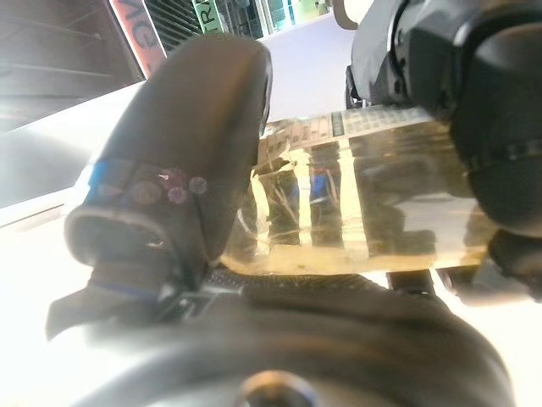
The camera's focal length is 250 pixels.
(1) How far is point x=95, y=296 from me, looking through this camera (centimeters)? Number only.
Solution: 5
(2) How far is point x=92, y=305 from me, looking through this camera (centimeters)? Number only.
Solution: 5
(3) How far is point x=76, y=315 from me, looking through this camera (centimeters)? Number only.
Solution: 5
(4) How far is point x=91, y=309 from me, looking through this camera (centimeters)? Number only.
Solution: 5
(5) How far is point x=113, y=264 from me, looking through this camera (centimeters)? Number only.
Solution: 6
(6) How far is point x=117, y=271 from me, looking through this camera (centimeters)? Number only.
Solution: 6
